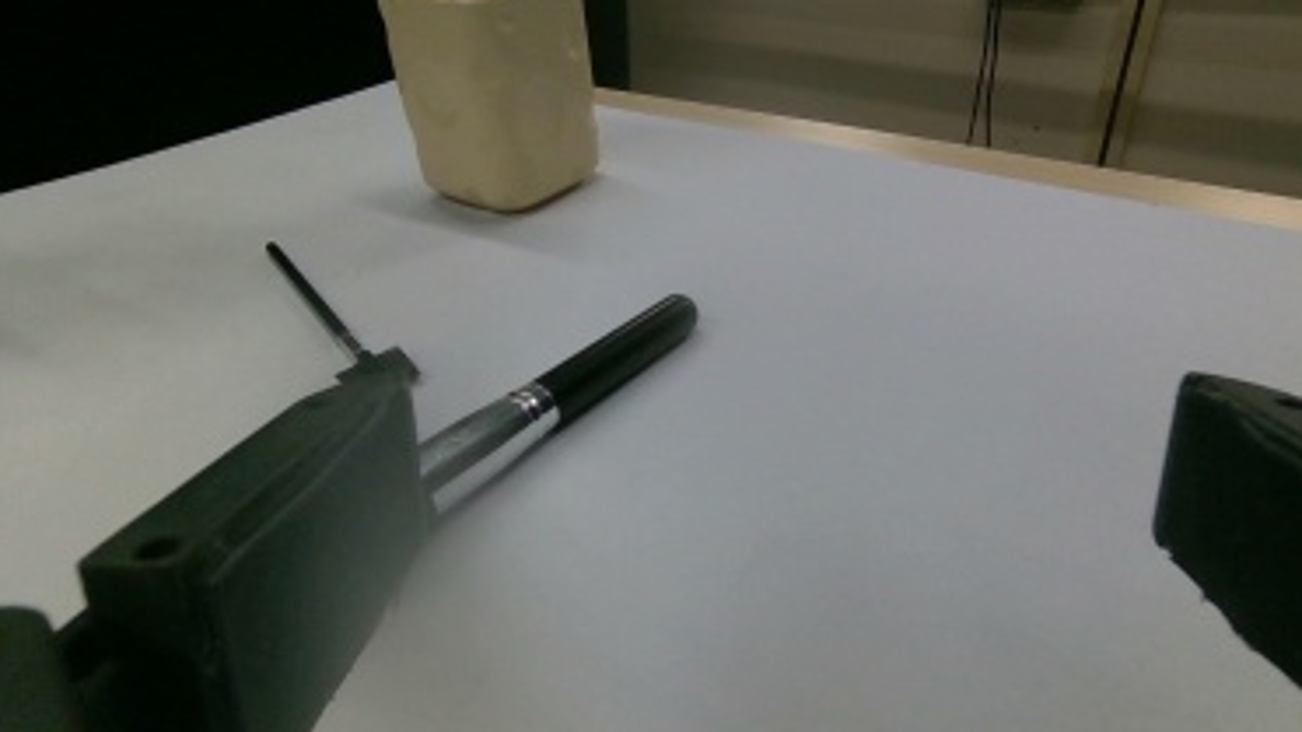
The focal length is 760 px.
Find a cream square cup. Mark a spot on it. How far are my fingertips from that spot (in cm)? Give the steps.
Where the fingertips would meet: at (779, 390), depth ≈ 11.2 cm
Cream square cup: at (488, 26), depth ≈ 34.9 cm
Forward = object depth − fingertip depth = 34.9 − 11.2 = 23.7 cm
Right of the fingertips ≈ -11.5 cm
Down from the fingertips ≈ -15.4 cm
Total distance = √(forward² + right² + down²) = √(23.7² + (-11.5)² + (-15.4)²) = 30.5 cm
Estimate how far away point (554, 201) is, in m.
0.420
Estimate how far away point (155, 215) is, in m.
0.425
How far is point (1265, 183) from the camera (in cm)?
129.4
